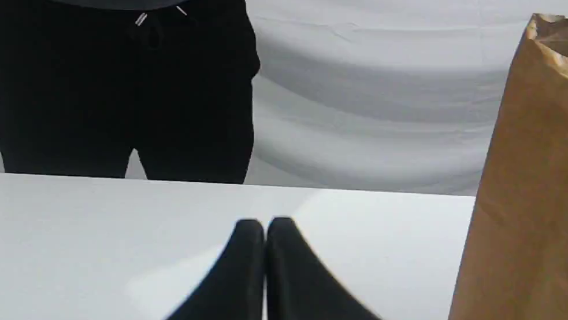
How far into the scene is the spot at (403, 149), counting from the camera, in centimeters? 138.9
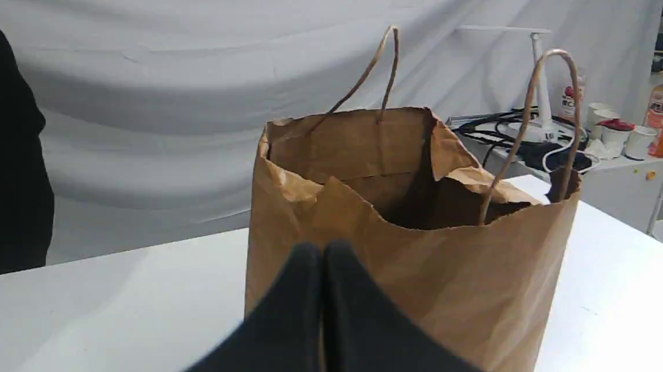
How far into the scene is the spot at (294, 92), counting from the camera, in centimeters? 141.6
